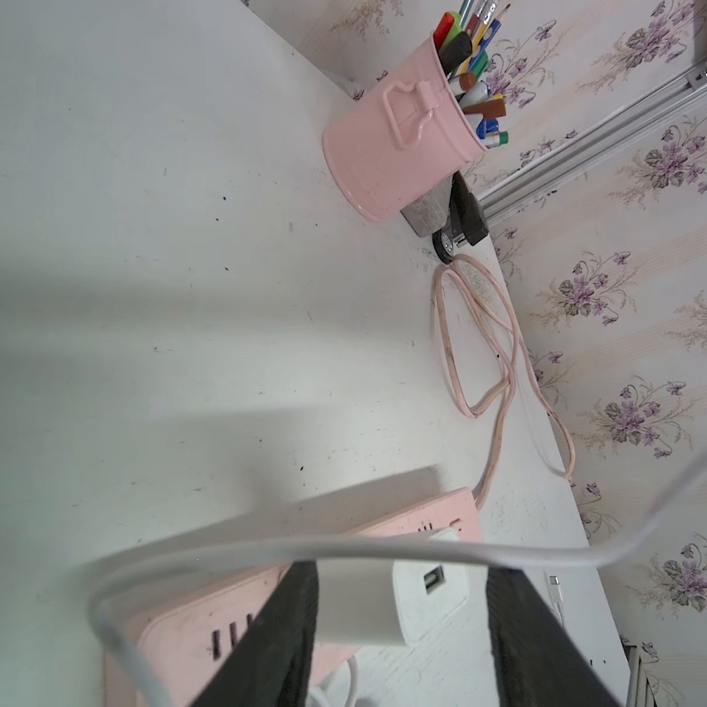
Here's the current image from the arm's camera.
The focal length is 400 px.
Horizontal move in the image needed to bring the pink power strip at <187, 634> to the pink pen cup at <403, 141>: right.
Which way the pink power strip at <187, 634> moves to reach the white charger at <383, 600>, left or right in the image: right.
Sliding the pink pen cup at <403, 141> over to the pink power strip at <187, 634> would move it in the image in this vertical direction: down.
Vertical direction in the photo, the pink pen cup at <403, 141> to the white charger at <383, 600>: down.
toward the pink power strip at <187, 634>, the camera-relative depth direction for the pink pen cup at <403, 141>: closer
